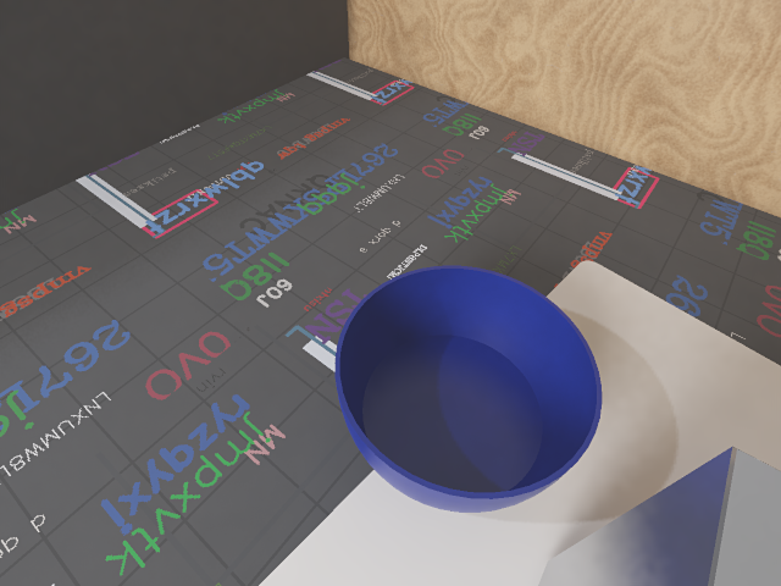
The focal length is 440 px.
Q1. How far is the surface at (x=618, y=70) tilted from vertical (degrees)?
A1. 0 deg

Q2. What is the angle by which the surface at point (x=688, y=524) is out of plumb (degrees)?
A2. 0 deg

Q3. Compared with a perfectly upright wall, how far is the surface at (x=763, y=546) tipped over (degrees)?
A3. 90 deg

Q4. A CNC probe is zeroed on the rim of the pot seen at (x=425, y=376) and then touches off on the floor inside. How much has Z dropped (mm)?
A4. 66 mm

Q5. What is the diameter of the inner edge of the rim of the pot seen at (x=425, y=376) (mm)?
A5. 154 mm

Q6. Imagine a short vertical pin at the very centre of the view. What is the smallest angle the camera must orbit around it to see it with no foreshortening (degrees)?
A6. 49 deg

